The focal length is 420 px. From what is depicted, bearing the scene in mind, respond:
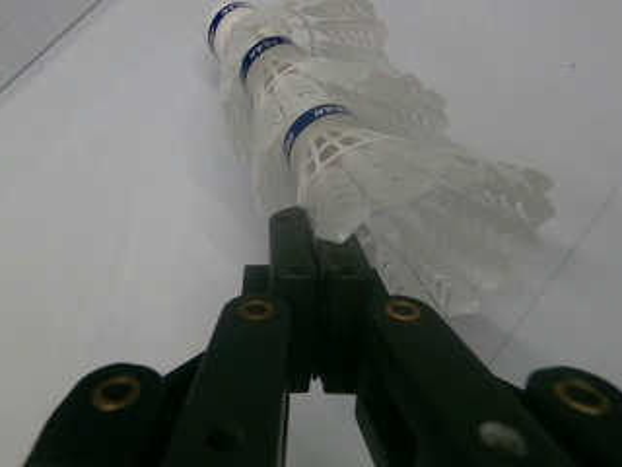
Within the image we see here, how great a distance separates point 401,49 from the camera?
0.18m

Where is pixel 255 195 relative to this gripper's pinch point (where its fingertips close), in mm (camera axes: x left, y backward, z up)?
(18, -36, 20)

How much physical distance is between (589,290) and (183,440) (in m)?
0.13

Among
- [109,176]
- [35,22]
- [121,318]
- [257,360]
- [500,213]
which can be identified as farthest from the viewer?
[35,22]

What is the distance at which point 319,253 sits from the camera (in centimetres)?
9.0

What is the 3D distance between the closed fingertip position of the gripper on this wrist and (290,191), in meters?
0.02

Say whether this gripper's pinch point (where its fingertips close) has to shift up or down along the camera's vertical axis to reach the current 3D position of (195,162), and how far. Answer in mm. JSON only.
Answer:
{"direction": "up", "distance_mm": 36}

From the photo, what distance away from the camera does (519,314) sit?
136 millimetres

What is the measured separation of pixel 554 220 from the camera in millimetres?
143

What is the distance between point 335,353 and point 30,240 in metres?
0.15

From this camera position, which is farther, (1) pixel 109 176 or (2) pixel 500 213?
(1) pixel 109 176

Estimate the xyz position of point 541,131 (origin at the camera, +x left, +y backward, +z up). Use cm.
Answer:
(-8.1, -15.8, 3.6)

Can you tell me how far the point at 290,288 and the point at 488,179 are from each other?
0.233 ft

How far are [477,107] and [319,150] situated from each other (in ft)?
0.28

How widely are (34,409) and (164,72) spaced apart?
0.491ft

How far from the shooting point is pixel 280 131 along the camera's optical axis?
0.411 feet

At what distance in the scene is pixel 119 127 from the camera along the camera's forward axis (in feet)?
0.60

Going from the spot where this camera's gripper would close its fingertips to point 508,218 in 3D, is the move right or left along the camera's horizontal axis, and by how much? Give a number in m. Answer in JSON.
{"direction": "right", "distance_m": 0.057}

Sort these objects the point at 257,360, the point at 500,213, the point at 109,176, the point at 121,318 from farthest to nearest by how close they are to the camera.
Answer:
the point at 109,176, the point at 121,318, the point at 500,213, the point at 257,360

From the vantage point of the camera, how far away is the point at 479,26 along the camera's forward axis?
7.03 inches

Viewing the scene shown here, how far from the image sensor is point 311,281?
0.262 feet

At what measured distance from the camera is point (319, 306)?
0.08 meters

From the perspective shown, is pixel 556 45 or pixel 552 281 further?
pixel 556 45

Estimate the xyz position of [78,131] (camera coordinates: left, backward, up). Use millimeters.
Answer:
(107, -185, 47)

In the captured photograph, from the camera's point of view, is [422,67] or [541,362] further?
[422,67]

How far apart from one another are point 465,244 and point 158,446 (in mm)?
95

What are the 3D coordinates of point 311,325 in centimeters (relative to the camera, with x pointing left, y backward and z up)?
(0.0, -8.1, -1.8)
